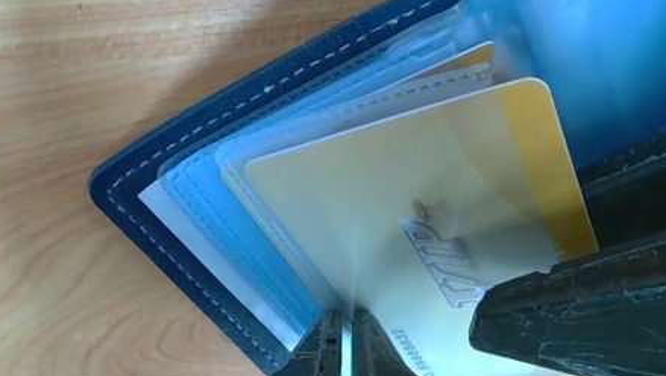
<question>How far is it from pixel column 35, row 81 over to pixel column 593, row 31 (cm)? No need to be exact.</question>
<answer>9</answer>
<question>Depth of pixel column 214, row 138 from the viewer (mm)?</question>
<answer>120</answer>
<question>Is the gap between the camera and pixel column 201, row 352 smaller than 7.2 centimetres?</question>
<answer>no</answer>
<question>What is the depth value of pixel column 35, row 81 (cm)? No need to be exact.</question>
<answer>11</answer>
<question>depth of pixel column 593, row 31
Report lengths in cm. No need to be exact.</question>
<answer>11</answer>
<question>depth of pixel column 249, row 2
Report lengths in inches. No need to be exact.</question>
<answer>5</answer>
